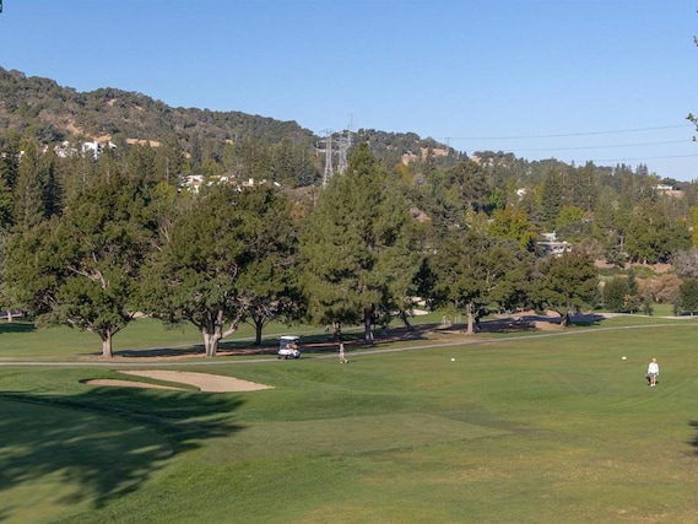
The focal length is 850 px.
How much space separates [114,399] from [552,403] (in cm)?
2238

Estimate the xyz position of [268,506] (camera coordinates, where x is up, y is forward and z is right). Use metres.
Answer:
(-6.58, 22.97, -2.18)

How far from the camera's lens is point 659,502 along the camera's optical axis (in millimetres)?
23650

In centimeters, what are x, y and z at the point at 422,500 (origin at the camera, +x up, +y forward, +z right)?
(-657, 2358, 203)

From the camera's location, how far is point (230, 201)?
73.1 meters

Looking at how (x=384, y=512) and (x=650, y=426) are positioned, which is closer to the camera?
(x=384, y=512)

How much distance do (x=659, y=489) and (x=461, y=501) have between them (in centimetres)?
634

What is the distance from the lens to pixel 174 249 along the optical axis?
68.8 m

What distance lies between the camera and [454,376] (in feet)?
188

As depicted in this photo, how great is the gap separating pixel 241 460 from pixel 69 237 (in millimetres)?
46352

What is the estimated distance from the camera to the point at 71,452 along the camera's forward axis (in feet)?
91.1

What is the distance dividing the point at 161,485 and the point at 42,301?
1927 inches

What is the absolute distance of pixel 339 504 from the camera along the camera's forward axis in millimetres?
23155

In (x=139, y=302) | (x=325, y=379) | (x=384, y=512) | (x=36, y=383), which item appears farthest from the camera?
(x=139, y=302)

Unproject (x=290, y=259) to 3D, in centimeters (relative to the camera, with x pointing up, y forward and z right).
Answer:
(21, 7322, -506)

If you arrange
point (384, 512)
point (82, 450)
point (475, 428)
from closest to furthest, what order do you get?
point (384, 512) < point (82, 450) < point (475, 428)

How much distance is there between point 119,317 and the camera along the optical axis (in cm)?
6863

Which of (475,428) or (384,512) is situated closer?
(384,512)

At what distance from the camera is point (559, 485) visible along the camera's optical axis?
25.6 metres

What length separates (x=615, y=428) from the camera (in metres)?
36.2

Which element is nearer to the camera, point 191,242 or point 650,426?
point 650,426

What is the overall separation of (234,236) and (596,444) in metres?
42.7

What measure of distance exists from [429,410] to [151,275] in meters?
33.8
